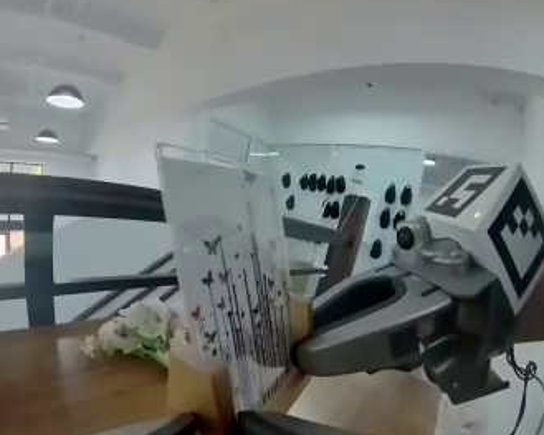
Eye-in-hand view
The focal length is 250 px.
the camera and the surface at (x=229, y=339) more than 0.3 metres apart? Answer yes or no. no
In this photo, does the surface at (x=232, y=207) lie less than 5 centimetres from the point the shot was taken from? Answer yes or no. no
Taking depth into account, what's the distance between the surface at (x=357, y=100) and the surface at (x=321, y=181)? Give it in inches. Best guess: 49.3 inches.
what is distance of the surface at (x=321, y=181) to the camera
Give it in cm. It's 401.1 centimetres away.
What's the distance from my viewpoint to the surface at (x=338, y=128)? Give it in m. It's roughly 3.803 metres from the lens.
